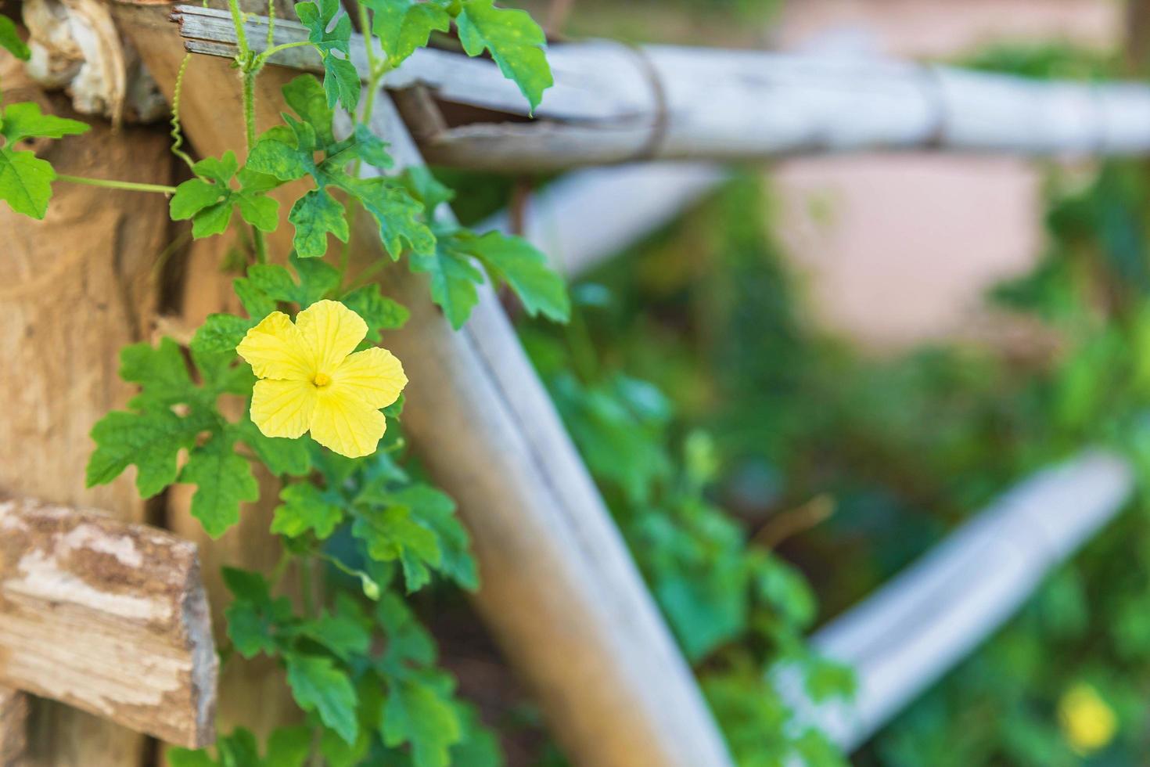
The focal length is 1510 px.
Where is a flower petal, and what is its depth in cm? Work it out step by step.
Position in the image: (278, 350)
Edges: (249, 330), (313, 375)
Apparent span = sqrt((313 - 249)^2 + (375 - 330)^2) = 78 px
Actual span ≈ 2.0 cm
Depth = focal length * actual span / apparent span = 1510 * 2.0 / 78 = 38.7 cm
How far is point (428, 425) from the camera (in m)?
0.532
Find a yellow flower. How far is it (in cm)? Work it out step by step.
Position in the image: (321, 379)
Edges: (252, 328), (386, 426)
Apparent span = sqrt((386 - 252)^2 + (426 - 328)^2) = 166 px
Actual span ≈ 4.2 cm
Depth = focal length * actual span / apparent span = 1510 * 4.2 / 166 = 38.2 cm
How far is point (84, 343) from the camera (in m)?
0.482
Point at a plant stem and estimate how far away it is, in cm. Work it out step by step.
Position in the image: (117, 184)
Edges: (56, 178), (175, 191)
Apparent span = sqrt((175 - 56)^2 + (191 - 178)^2) = 120 px
Actual span ≈ 3.3 cm
Depth = focal length * actual span / apparent span = 1510 * 3.3 / 120 = 41.5 cm
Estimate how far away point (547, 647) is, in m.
0.604
